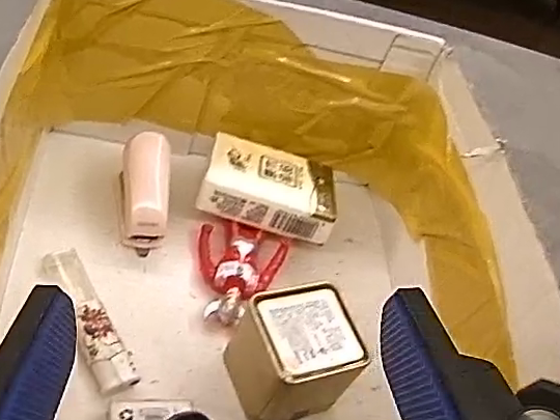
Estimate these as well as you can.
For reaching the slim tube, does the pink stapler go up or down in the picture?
down

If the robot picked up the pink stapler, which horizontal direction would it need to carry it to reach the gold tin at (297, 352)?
right

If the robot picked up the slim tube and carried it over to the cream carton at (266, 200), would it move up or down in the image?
up

